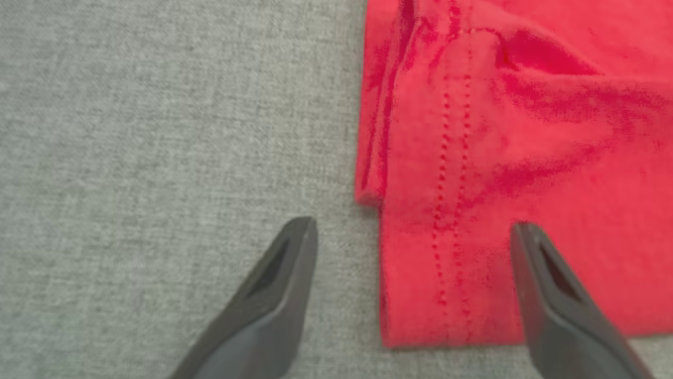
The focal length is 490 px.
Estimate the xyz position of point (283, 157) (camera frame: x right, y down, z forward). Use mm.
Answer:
(-13, -8, 124)

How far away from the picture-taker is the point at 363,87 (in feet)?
0.427

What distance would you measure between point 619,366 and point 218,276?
82 mm

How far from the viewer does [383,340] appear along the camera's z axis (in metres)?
0.105

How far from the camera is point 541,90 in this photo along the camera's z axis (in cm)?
11.7

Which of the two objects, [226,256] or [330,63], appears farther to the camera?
[330,63]

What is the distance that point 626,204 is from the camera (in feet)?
0.369

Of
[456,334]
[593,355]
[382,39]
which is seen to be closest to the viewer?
[593,355]

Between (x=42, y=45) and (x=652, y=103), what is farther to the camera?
(x=42, y=45)

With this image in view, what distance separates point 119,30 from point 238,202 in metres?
0.062

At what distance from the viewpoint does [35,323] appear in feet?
0.349

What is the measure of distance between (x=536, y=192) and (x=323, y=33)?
0.246 feet

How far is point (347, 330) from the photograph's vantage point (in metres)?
0.107

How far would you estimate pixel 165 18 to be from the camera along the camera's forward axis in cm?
14.2

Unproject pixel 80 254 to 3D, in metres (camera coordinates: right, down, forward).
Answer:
(-0.056, 0.014, 0.113)

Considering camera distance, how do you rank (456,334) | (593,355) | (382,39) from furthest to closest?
(382,39)
(456,334)
(593,355)

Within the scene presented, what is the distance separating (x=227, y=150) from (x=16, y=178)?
1.88 inches

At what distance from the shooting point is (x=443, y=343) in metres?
0.102

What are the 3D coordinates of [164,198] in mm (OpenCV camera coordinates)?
(-40, 2, 118)

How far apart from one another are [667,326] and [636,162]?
0.042 meters

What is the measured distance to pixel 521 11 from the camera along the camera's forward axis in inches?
5.60

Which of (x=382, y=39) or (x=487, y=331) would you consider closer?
(x=487, y=331)

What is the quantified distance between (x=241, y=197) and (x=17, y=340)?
5.4cm
